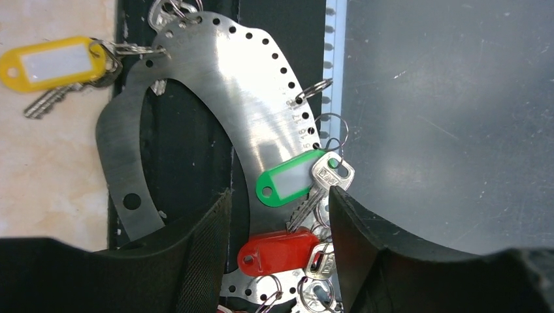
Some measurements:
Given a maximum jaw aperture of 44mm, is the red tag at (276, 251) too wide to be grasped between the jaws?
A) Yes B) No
B)
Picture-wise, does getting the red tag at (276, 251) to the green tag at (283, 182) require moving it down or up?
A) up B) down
A)
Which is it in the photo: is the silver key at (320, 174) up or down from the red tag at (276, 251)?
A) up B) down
A)
